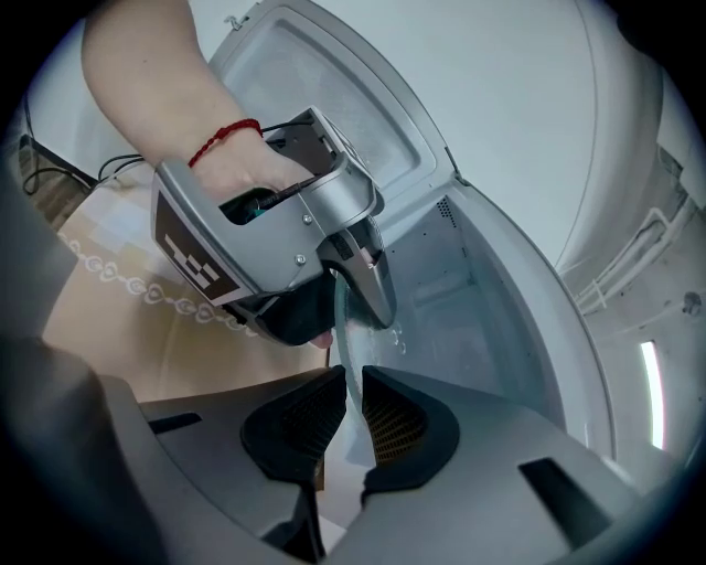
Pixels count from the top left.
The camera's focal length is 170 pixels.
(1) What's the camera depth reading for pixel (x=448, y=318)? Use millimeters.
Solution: ~369 mm
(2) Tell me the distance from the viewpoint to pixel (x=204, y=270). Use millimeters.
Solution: ~64 mm
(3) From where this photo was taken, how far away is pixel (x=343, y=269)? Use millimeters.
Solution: ~130 mm
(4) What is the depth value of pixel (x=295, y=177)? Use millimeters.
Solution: ~94 mm
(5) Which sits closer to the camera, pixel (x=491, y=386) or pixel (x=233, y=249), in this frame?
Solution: Pixel (x=233, y=249)
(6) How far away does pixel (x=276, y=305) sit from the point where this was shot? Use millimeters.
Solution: ~115 mm
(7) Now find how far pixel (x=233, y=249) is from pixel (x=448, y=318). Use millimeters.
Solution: ~429 mm
